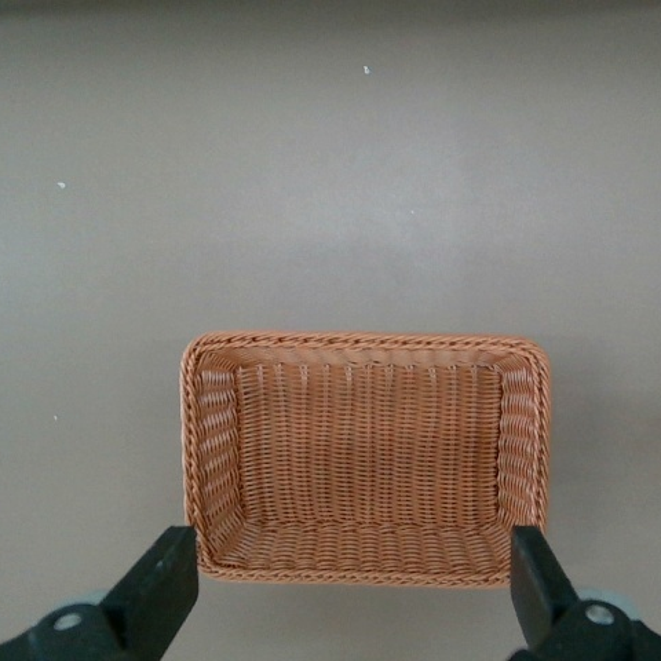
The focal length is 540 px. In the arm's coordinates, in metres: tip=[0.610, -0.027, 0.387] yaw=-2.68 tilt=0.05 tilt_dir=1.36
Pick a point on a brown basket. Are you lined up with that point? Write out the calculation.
Brown basket: at (351, 457)
Spot straight below the gripper: (388, 354)
Error right in the picture ≈ -0.042 m
Error up in the picture ≈ -0.112 m
Picture right, in the arm's axes = (cos(yaw), sin(yaw)) = (cos(-2.68), sin(-2.68)) = (-0.895, -0.445)
Picture up, in the arm's axes = (-sin(yaw), cos(yaw)) = (0.445, -0.895)
Move = error right × picture right + error up × picture up = -0.042 × (-0.895, -0.445) + (-0.112) × (0.445, -0.895) = (-0.012, 0.119) m
Target = tip + move = (0.610, -0.027) + (-0.012, 0.119) = (0.598, 0.092) m
Distance to move = √((-0.012)² + 0.119²) = 0.120 m
Lined up (within 0.02 m)? 0.120 ≥ 0.02, so no
